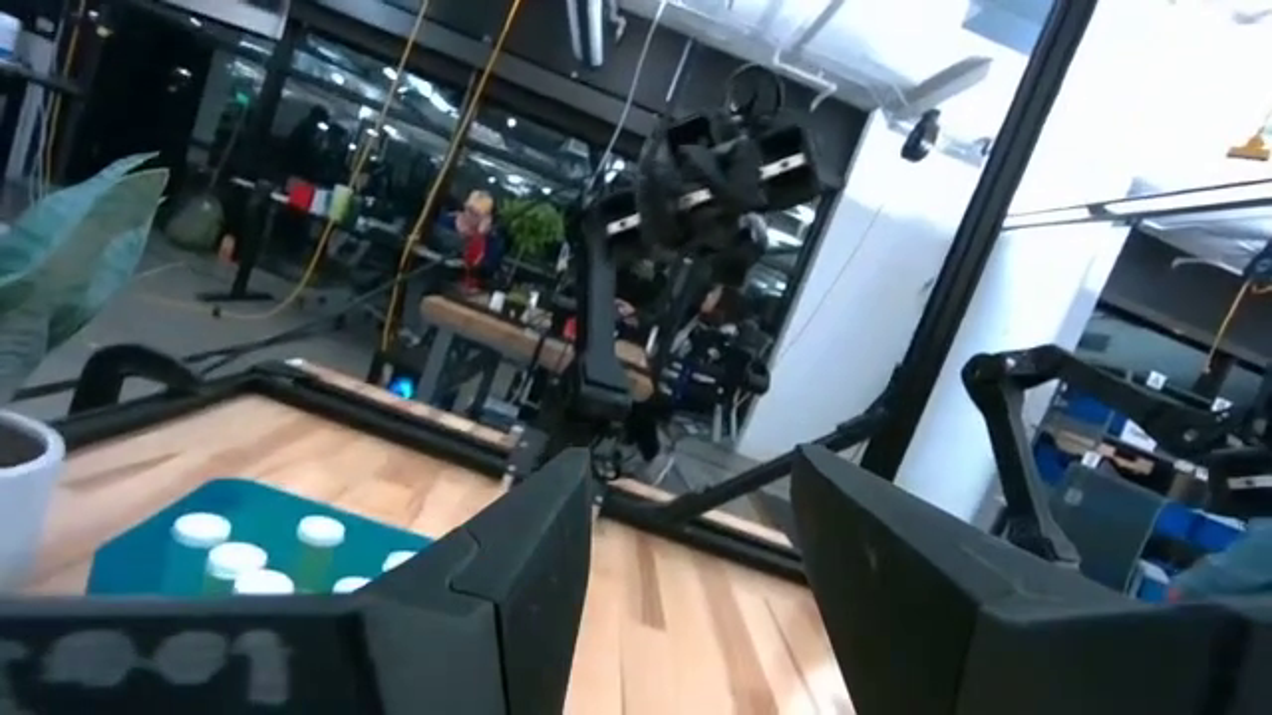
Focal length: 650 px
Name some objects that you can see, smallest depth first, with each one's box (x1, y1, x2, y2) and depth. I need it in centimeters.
green leafy plant: [0, 155, 169, 401], 29.7 cm
vial with white cap: [233, 568, 294, 596], 32.6 cm
vial with white cap: [205, 542, 268, 596], 33.5 cm
teal tray: [87, 479, 431, 598], 33.8 cm
vial with white cap: [161, 512, 231, 596], 34.6 cm
white plant pot: [0, 411, 66, 594], 35.4 cm
vial with white cap: [292, 514, 346, 594], 39.1 cm
wooden workbench: [30, 397, 853, 715], 57.7 cm
wooden workbench: [419, 296, 654, 401], 223.0 cm
green leafy plant: [503, 199, 564, 256], 285.4 cm

